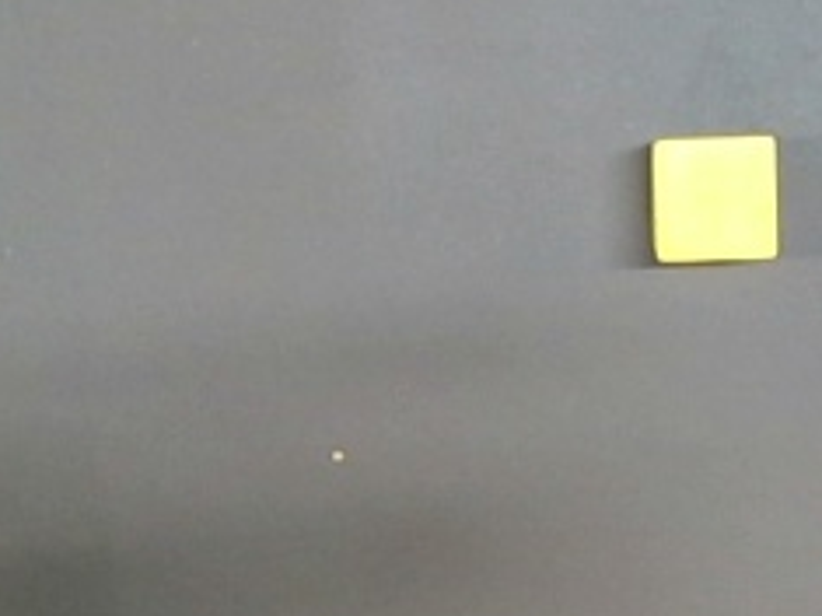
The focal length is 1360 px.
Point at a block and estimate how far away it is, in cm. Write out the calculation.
Pixel: (715, 197)
Edge pixels: (648, 199), (781, 199)
Apparent span = 781 - 648 = 133 px
Actual span ≈ 5.4 cm
Distance from the camera = focal length * actual span / apparent span = 1360 * 5.4 / 133 = 55.2 cm
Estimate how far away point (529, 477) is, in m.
0.609
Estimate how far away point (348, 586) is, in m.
0.617
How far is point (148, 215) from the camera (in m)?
0.596
